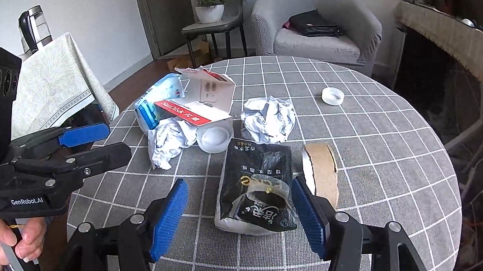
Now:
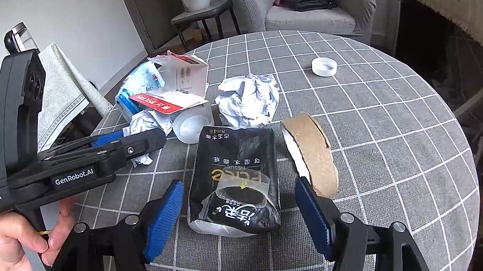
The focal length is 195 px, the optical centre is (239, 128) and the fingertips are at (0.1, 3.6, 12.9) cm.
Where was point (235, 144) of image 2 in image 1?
[259, 156]
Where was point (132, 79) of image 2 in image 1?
[157, 86]
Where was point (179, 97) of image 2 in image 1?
[205, 109]
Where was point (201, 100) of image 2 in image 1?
[227, 115]
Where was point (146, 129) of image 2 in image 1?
[172, 137]
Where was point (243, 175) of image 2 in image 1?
[267, 183]
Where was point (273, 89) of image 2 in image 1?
[290, 112]
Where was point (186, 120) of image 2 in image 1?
[207, 131]
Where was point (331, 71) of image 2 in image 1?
[338, 101]
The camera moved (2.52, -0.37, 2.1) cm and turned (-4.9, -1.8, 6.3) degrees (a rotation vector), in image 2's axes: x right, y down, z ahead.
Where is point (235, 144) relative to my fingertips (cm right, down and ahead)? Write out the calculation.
Match in image 1: (259, 156)
Lens distortion: small
With the camera's turn undone = (259, 156) rotated by (4.9, 1.8, -6.3) degrees = (267, 137)
Parallax in x = 267 - 235 = 32 px
Pixels from centre = 267 - 239 = 28 px
Depth = (focal length · move right - pixels from centre · move ahead) / parallax = (195 · 2.52 - 28 · 2.1) / 32 = (491.4 - 58.8) / 32 = 432.6 / 32 = 13.5 cm
Right of the camera = (x - centre x) · depth / focal length = (235 - 239) · 13.5 / 195 = -0.3 cm
Down from the camera = (y - centre y) · depth / focal length = (144 - 128) · 13.5 / 195 = 1.1 cm
Offset = (right, down, depth) - fingertips = (-0.3, 1.1, 13.5) - (0.1, 3.6, 12.9) = (-0.4, -2.5, 0.6) cm
Is that point where the fingertips would close? no
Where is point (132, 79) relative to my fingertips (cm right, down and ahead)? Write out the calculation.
Match in image 1: (157, 86)
Lens distortion: too large to triangulate
Depth ≈ 18.5 cm
Right of the camera ≈ -11.7 cm
Down from the camera ≈ -5.4 cm
Offset = (right, down, depth) - fingertips = (-11.7, -5.4, 18.5) - (0.1, 3.6, 12.9) = (-11.8, -9.0, 5.6) cm
Is that point where the fingertips would close? no
